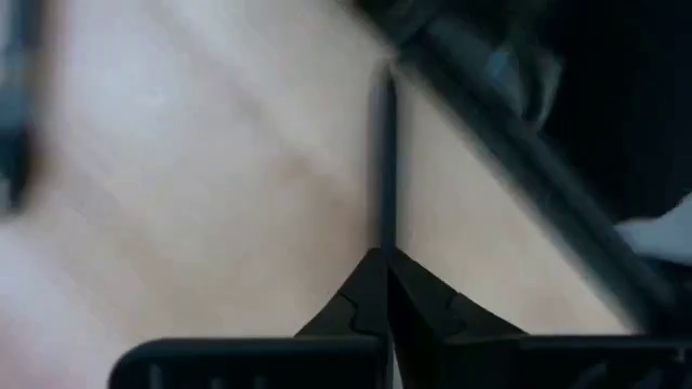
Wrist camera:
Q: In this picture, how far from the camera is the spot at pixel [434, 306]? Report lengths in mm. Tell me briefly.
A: 68 mm, roughly.
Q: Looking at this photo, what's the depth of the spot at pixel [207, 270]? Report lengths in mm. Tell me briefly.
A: 113 mm.
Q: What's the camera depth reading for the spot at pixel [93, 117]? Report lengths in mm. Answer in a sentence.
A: It's 109 mm away.
